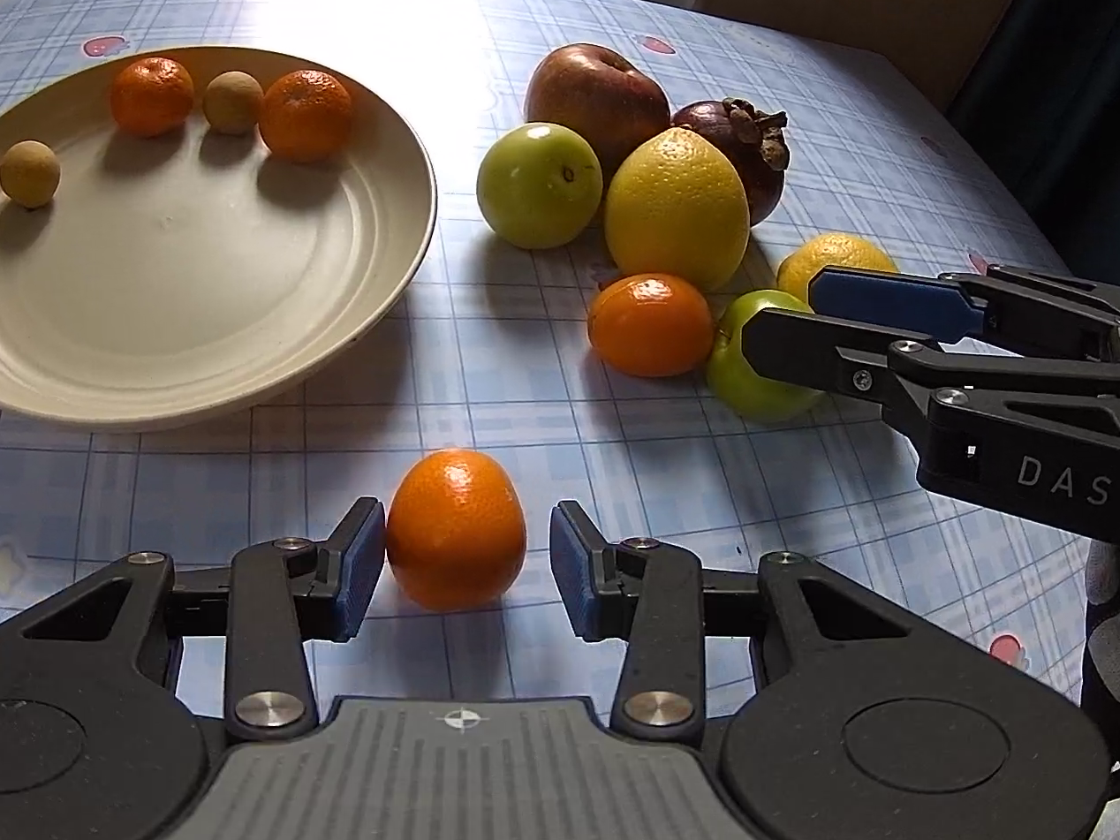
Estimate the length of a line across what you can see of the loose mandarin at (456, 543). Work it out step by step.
Real span ≈ 3.8 cm
Edge pixels: (445, 449), (465, 609)
Span in pixels = √((465 - 445)² + (609 - 449)²) = 161 px
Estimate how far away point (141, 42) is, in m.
0.30
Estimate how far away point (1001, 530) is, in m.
0.21
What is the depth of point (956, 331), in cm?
15.6
